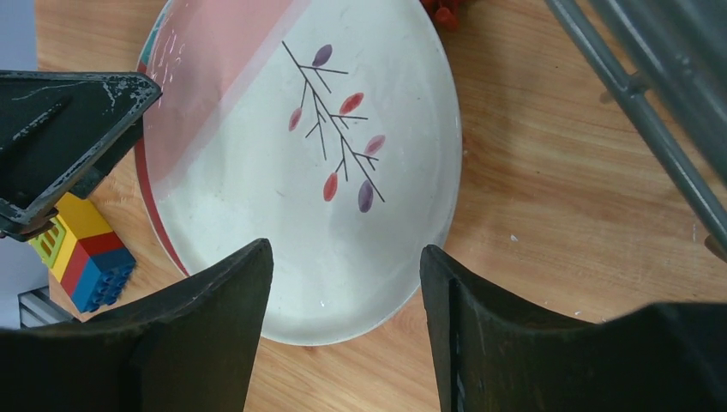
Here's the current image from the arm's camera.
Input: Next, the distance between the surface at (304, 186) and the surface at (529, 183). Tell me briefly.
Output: About 113mm, straight-line.
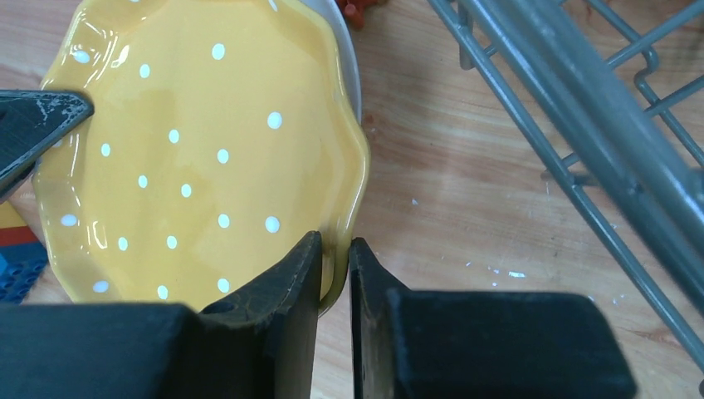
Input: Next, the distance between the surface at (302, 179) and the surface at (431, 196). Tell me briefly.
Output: About 90mm, straight-line.
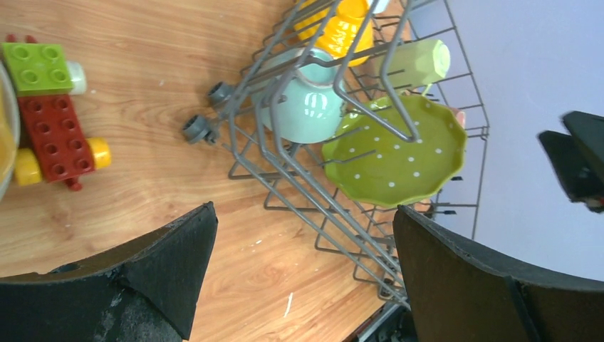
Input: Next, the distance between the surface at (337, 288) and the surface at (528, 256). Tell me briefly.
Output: About 552mm, straight-line.
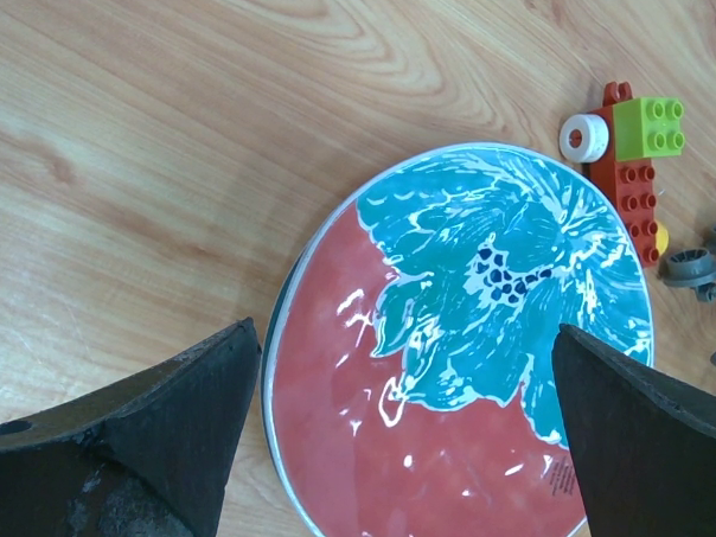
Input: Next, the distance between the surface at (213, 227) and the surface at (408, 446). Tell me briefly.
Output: About 135mm, straight-line.
